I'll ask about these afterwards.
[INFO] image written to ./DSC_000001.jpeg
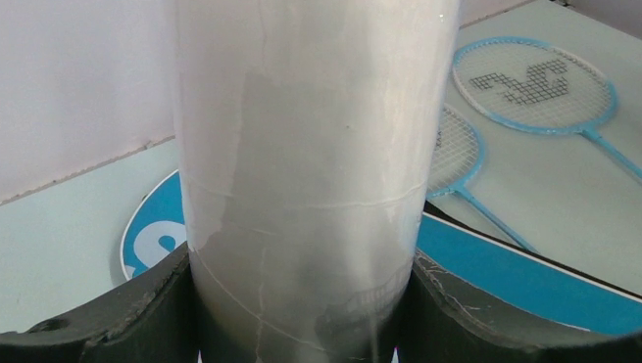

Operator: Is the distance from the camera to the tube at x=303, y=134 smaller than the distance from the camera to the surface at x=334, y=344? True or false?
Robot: true
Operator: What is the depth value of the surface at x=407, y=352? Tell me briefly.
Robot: Its depth is about 0.123 meters.
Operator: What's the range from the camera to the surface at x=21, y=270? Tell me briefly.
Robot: Around 0.478 meters.
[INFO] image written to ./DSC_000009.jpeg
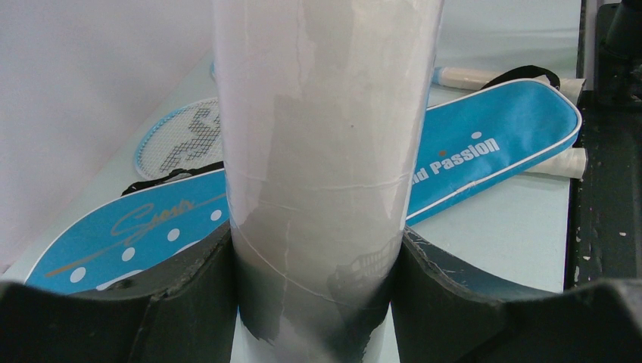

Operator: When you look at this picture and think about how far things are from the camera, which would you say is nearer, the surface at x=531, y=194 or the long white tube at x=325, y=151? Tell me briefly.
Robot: It's the long white tube at x=325, y=151.
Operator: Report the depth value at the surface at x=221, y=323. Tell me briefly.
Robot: Close to 0.103 meters.
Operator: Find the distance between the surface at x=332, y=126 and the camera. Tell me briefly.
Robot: Roughly 0.073 meters from the viewpoint.
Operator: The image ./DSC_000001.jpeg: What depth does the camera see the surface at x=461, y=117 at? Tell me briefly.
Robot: That's 0.579 meters.
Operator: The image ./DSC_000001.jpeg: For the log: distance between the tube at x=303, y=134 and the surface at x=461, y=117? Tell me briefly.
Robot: Just about 0.545 meters.
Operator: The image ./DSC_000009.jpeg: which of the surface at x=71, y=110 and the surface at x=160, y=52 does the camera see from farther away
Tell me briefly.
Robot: The surface at x=160, y=52, by depth.
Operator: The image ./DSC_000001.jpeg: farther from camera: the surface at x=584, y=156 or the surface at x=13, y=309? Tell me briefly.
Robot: The surface at x=584, y=156 lies farther out.
